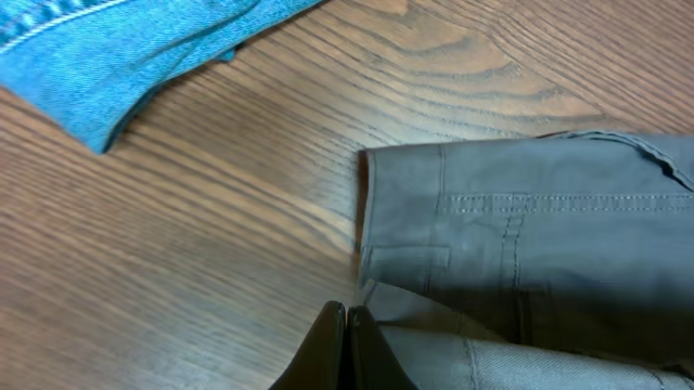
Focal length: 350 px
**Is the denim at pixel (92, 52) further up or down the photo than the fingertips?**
up

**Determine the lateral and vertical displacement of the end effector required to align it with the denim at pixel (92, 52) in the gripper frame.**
left by 100 millimetres and up by 63 millimetres

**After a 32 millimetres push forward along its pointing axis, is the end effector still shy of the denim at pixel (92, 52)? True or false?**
true

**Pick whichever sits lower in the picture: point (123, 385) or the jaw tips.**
point (123, 385)

